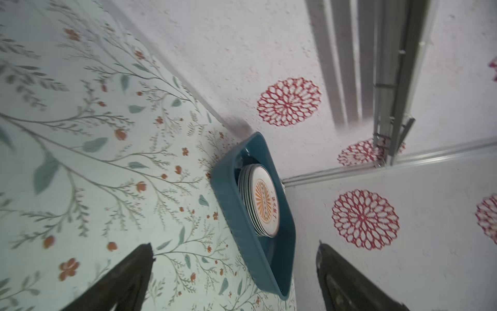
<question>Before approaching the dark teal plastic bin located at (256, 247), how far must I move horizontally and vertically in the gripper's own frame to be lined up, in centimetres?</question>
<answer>right: 4.9 centimetres / down: 23.3 centimetres</answer>
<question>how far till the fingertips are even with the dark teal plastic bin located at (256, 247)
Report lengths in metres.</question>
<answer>0.177 metres</answer>
